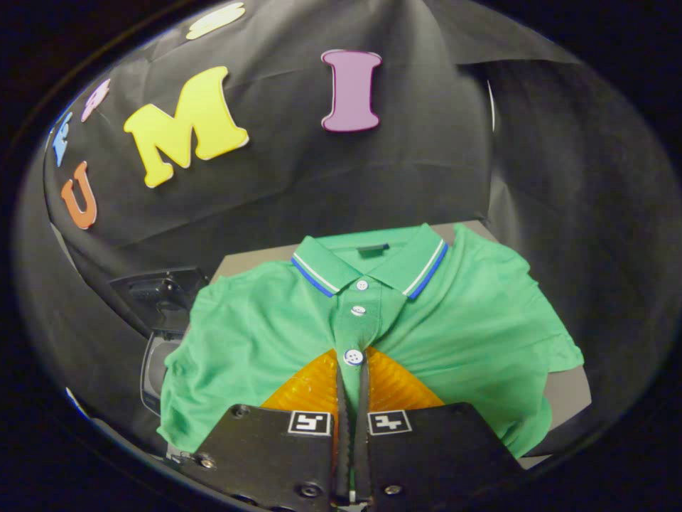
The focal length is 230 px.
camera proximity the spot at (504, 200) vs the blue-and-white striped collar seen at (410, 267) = blue-and-white striped collar seen at (410, 267)
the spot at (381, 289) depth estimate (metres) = 0.170
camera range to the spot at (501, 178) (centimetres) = 43.8
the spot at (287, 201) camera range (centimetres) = 59.2
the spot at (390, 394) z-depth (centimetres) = 8.6
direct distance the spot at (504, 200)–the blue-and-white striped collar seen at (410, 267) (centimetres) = 48.5
